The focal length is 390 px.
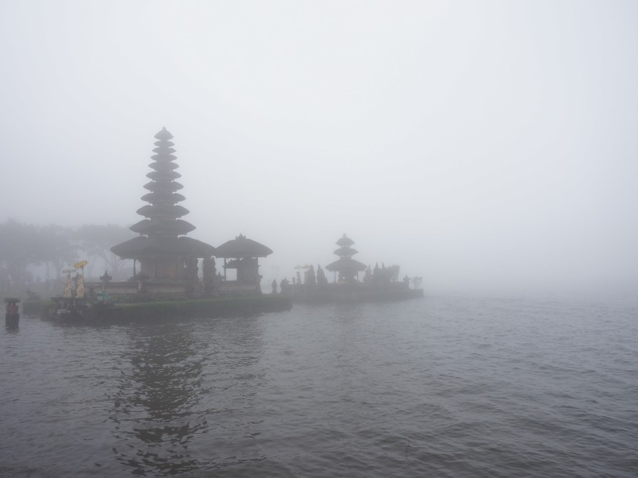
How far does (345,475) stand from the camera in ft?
23.7

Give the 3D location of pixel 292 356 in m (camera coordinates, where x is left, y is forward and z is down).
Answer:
(1.18, 17.19, 5.16)

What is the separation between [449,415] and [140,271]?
115 ft

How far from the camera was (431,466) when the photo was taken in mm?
7684

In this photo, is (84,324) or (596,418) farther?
(84,324)

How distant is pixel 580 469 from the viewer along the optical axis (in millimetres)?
7691

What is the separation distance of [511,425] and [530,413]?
1245mm

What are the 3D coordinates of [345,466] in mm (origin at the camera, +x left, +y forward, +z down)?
(-492, 7590, 4379)

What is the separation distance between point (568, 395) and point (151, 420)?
12.2 m

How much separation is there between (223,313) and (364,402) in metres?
21.6

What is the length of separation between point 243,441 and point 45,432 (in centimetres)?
454

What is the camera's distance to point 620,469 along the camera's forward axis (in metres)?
7.80

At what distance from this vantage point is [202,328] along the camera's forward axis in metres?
24.3

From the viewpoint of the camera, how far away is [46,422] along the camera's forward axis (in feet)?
30.6

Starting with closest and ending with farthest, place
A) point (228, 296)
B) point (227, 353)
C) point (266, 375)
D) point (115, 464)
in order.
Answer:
1. point (115, 464)
2. point (266, 375)
3. point (227, 353)
4. point (228, 296)

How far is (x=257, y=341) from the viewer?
2032cm

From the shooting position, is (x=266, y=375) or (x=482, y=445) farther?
(x=266, y=375)

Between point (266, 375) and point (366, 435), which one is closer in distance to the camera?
point (366, 435)

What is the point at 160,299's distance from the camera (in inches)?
1167

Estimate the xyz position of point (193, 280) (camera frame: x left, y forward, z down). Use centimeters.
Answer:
(1025, 3175, 338)

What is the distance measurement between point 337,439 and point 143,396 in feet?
19.9

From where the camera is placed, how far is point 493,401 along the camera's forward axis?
11.6 meters

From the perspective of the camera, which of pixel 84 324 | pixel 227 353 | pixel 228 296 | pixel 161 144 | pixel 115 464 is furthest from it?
pixel 161 144
